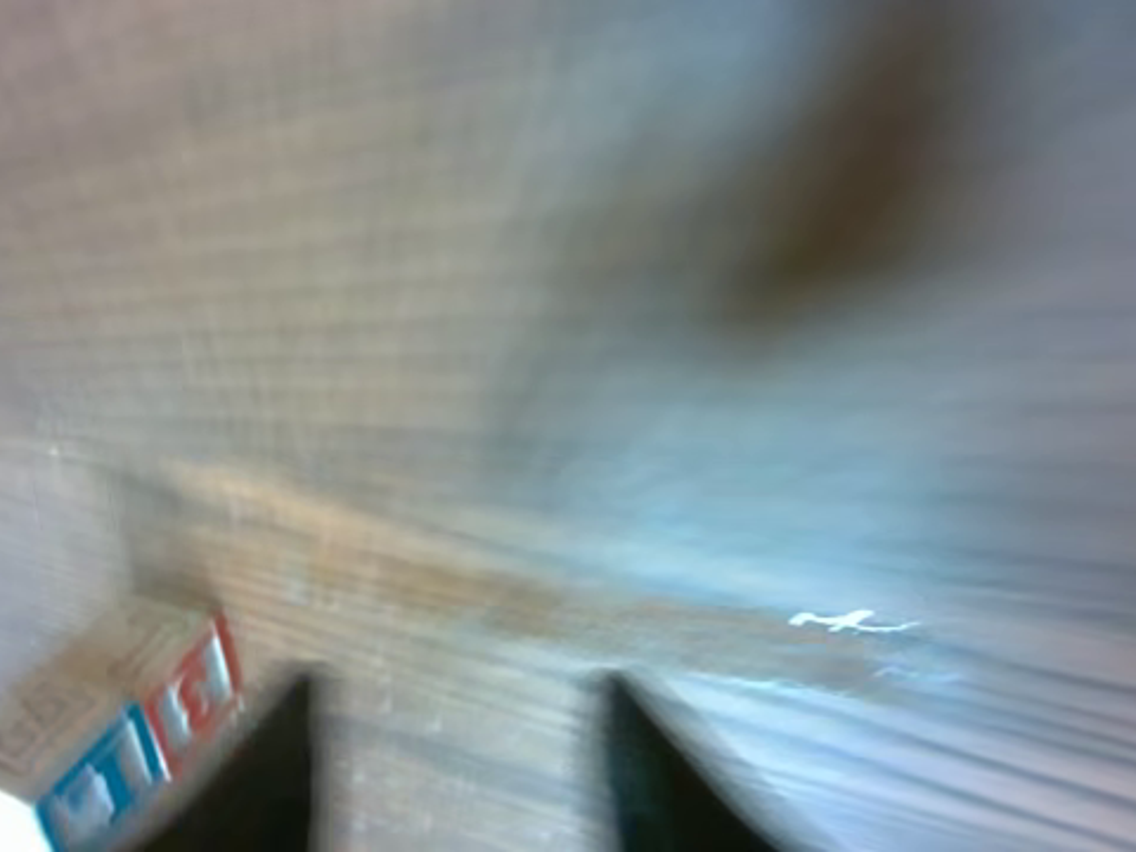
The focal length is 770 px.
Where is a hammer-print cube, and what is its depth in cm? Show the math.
Position in the image: (157, 652)
Opposite edges: (119, 610), (221, 725)
Apparent size = √((221 - 119)² + (725 - 610)²) = 154 px
Actual size ≈ 4.0 cm
Distance = focal length × actual size / apparent size = 770 × 4.0 / 154 = 20.0 cm
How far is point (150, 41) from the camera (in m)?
0.127
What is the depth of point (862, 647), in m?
0.130
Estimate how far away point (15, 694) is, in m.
0.173
